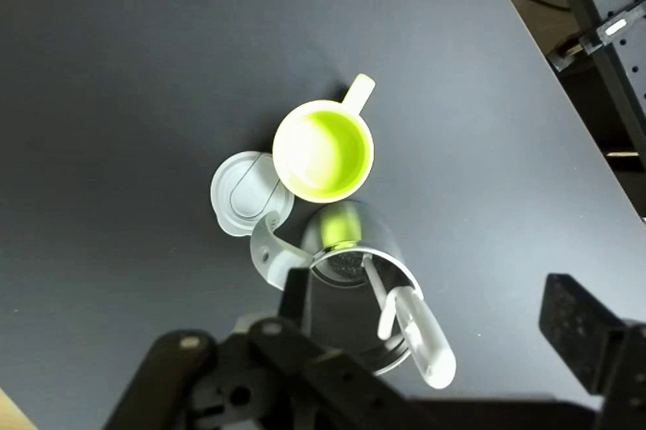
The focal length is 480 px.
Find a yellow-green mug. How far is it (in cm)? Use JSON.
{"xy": [321, 151], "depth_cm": 48.6}
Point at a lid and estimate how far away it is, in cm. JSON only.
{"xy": [249, 193], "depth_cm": 49.5}
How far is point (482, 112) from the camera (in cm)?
49.1
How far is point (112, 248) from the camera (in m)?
0.515
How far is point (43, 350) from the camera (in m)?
0.537
